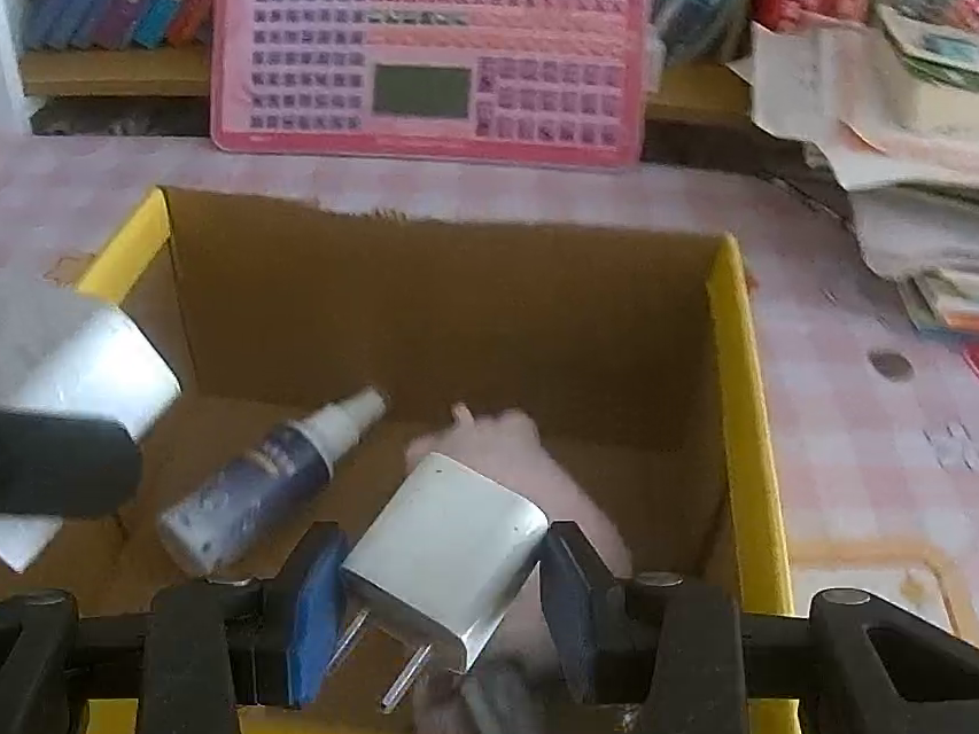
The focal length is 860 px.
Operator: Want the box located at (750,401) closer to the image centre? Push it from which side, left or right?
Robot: Right.
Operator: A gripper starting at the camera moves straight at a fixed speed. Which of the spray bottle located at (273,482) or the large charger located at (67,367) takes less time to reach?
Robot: The large charger.
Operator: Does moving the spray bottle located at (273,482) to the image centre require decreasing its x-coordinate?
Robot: No.
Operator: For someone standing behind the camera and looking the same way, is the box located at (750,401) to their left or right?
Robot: Right.
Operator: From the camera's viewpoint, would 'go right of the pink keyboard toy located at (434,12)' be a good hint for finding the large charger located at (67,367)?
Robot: No.
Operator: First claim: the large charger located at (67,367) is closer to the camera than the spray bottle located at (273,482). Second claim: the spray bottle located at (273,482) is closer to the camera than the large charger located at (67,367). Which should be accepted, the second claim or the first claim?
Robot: The first claim.
